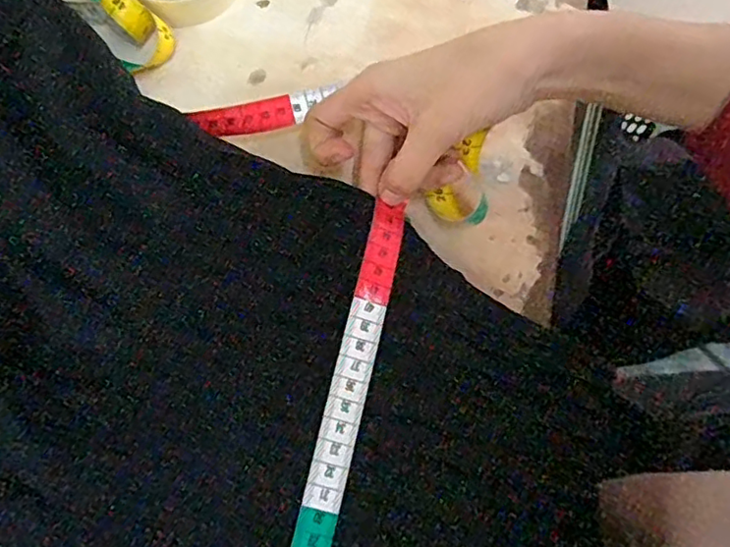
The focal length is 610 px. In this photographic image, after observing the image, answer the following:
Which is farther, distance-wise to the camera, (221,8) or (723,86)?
(221,8)

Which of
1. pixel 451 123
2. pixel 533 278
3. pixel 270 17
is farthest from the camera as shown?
pixel 270 17

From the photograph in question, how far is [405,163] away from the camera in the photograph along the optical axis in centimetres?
30.3

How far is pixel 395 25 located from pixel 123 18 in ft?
0.552

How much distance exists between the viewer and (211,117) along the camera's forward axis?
32.8 cm

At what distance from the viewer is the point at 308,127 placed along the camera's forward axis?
0.323 metres

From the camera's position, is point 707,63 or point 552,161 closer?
point 707,63

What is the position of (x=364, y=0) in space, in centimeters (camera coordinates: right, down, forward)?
(-0.1, -17.9, 38.4)

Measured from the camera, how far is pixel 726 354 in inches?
28.10

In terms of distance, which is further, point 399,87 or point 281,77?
point 281,77

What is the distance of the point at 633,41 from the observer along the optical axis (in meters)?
0.293

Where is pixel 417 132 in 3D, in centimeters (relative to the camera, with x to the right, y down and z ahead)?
(2.6, -7.1, 29.9)

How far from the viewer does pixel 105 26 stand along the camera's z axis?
14.11 inches

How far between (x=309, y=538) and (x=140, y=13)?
30.0cm

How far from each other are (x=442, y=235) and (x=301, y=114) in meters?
0.107

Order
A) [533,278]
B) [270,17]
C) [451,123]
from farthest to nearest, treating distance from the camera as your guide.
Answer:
[270,17]
[533,278]
[451,123]

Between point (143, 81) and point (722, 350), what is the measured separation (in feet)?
2.229

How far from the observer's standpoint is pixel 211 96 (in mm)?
357

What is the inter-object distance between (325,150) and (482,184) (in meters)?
0.095

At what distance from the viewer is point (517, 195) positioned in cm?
35.3

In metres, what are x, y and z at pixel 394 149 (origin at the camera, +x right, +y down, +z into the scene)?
(0.016, -0.068, 0.325)

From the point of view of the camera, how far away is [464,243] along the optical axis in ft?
1.120

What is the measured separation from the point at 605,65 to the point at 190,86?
23.3 centimetres
